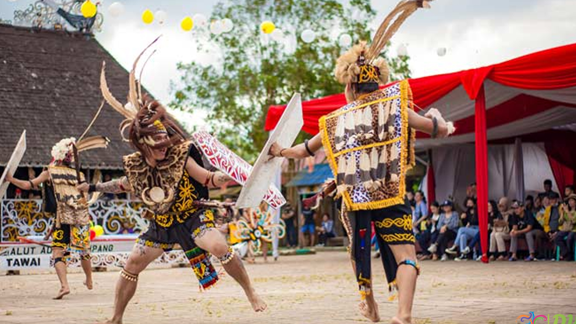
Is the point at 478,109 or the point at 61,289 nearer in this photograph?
the point at 61,289

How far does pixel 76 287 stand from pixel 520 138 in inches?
422

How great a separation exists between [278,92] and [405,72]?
4712mm

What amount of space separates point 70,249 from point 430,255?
907 centimetres

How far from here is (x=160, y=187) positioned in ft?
20.6

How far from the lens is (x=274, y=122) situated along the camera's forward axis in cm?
1745

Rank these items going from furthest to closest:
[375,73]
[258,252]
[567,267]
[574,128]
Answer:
[258,252]
[574,128]
[567,267]
[375,73]

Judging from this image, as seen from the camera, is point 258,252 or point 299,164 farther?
point 299,164

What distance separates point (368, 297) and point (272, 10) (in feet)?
84.0

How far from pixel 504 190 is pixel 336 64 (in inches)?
546

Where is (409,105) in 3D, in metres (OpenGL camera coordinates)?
(0.77, 0.36, -5.34)

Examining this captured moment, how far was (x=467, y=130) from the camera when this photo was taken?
57.7 ft

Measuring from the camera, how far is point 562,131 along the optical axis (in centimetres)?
1828

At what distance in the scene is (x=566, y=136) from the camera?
1852 cm

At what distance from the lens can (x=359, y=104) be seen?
5.44 m

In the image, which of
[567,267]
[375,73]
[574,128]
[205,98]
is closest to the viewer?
[375,73]

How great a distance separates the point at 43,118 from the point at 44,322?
1711 cm

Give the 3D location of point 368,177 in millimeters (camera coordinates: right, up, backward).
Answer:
(501, -99, -5272)

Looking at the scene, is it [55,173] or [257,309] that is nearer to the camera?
[257,309]

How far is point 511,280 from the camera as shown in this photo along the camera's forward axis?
1040 cm

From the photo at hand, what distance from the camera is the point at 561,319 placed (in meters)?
6.05

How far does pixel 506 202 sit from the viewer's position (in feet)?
54.4

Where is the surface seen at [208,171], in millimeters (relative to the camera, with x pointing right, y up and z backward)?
(-592, -72, -6230)
